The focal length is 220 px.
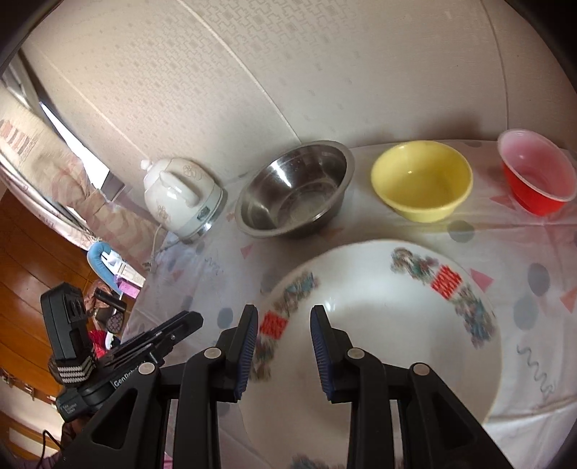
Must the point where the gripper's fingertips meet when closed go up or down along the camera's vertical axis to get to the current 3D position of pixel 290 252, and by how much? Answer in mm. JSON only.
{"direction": "up", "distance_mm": 36}

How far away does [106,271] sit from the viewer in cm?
124.1

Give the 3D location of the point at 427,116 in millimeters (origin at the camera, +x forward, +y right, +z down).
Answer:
(243, 222, -210)

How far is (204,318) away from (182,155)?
393 millimetres

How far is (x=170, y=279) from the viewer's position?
42.6 cm

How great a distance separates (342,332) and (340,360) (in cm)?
2.0

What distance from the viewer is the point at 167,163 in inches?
14.99

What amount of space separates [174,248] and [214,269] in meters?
0.21

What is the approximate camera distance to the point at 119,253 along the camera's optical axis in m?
0.60

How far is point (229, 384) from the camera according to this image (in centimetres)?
6.7

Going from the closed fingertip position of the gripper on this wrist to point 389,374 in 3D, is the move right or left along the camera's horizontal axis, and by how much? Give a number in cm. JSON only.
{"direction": "right", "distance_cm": 3.9}

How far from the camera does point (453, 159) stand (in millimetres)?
177

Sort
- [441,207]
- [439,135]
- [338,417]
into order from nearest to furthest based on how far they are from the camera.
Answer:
[338,417] < [441,207] < [439,135]

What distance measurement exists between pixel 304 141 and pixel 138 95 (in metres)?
0.38

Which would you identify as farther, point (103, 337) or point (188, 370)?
point (103, 337)

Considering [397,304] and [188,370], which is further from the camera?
[397,304]

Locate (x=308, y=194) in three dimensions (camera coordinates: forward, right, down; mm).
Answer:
(327, 36, -86)

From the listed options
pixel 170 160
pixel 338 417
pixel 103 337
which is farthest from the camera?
pixel 103 337

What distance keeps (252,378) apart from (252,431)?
4.6 centimetres

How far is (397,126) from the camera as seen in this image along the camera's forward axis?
0.28 m

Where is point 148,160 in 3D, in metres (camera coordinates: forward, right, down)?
(0.367, -0.281, -0.188)

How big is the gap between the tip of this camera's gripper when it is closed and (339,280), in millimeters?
73

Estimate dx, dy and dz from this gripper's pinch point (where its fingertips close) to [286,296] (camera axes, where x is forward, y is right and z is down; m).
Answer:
(0.062, 0.001, 0.002)

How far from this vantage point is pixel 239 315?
0.27m

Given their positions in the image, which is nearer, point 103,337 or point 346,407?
point 346,407

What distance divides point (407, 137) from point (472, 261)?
24.5cm

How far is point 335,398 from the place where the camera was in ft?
0.21
